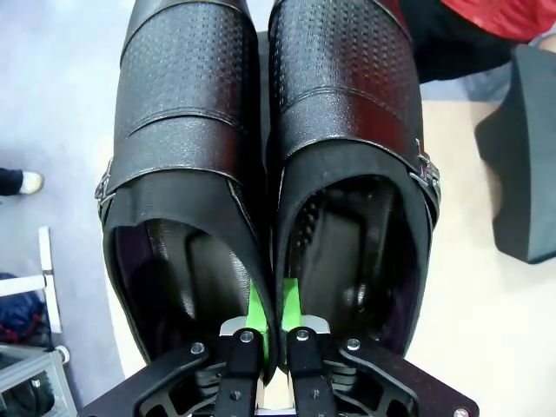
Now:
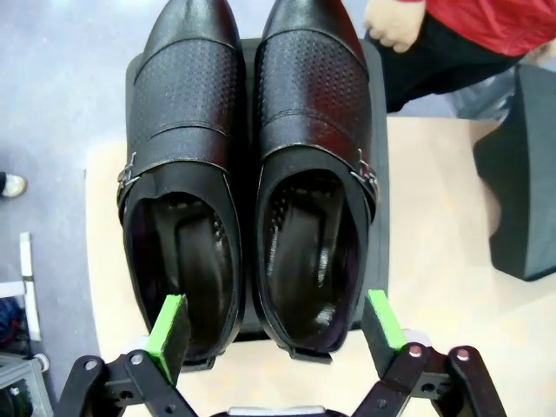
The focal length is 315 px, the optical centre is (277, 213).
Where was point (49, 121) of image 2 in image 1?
[63, 118]
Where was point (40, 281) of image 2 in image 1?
[60, 274]
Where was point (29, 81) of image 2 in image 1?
[41, 80]
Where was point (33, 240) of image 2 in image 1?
[52, 234]
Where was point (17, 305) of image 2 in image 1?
[38, 299]
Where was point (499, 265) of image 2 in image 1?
[503, 247]
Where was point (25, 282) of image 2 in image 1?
[45, 276]
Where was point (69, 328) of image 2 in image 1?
[89, 319]
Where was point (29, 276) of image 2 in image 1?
[49, 270]
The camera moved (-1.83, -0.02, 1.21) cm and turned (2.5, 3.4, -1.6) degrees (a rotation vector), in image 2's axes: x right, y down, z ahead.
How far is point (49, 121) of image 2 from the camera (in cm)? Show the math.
Match in image 1: (63, 118)
Lens distortion: too large to triangulate
Estimated depth: about 124.4 cm
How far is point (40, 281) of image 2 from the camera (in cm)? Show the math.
Match in image 1: (60, 274)
Lens distortion: too large to triangulate
Estimated depth: about 115.0 cm
